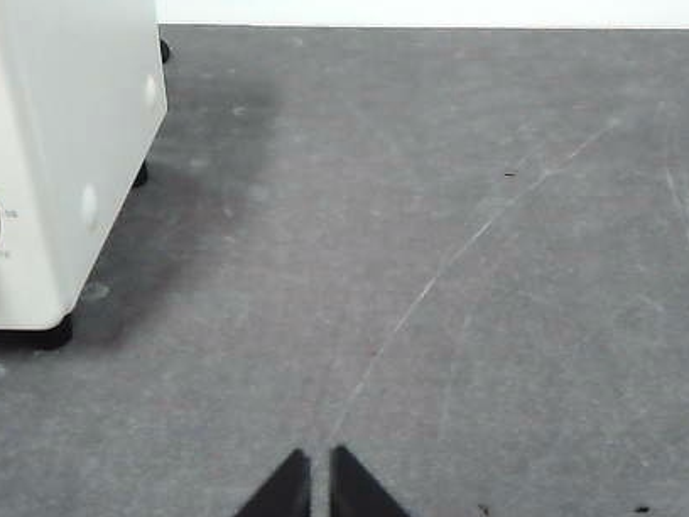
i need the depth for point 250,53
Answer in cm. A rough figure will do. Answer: 63 cm
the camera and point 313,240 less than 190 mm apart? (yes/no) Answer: No
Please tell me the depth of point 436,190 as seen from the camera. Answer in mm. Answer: 443 mm
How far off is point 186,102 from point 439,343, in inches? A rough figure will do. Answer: 12 in
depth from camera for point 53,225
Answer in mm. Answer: 266 mm
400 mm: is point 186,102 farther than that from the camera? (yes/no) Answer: Yes
